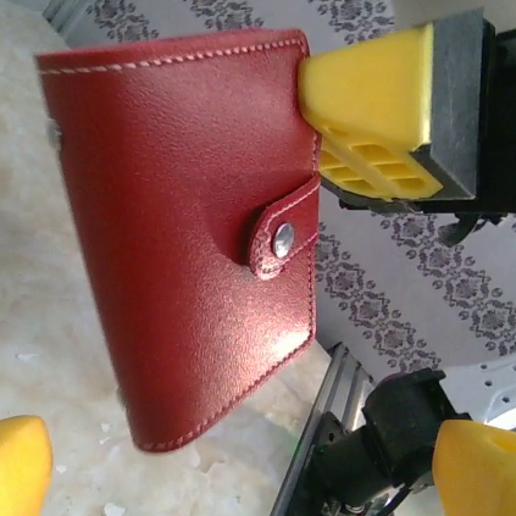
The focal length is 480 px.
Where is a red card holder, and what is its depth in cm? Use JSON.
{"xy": [188, 144], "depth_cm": 10.4}
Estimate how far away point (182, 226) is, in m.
0.108
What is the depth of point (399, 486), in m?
0.428
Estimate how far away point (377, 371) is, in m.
0.766
